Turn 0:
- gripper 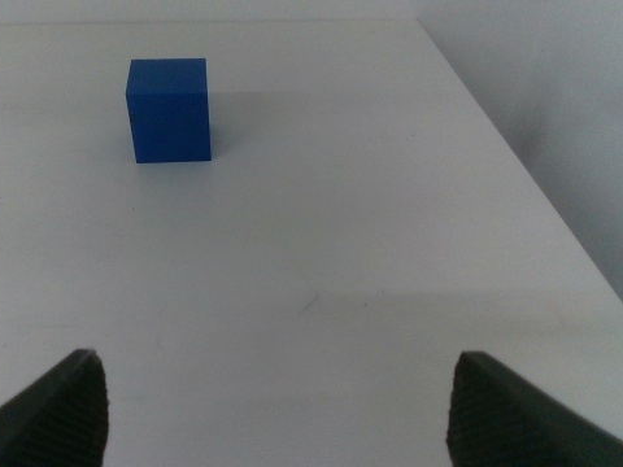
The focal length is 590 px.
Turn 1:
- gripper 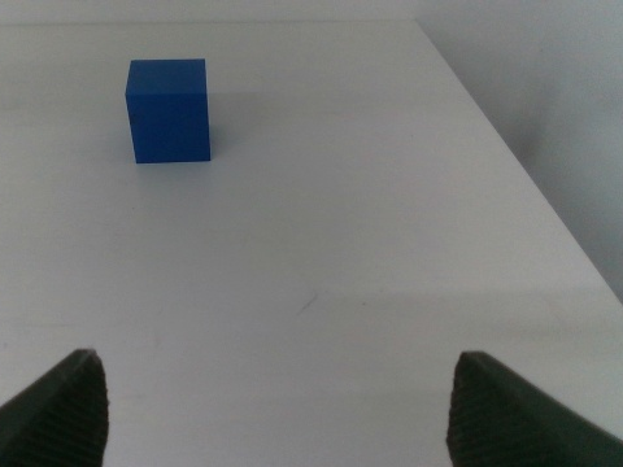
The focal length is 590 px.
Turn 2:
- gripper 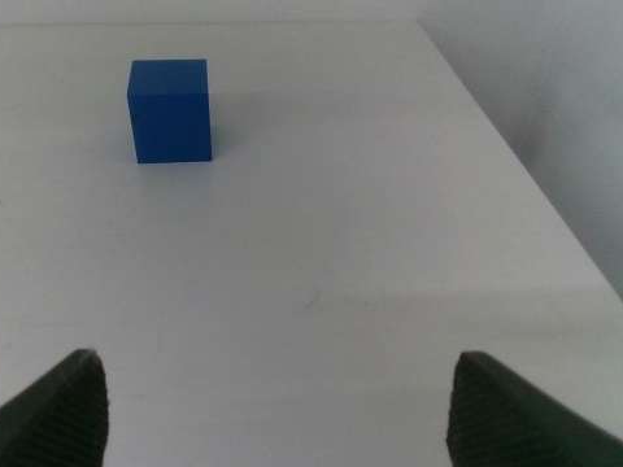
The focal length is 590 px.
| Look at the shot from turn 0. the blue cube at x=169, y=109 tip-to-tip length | 7.1 centimetres |
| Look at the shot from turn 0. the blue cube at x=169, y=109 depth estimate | 36.9 centimetres |
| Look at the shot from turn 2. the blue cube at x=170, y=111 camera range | 37.1 centimetres |
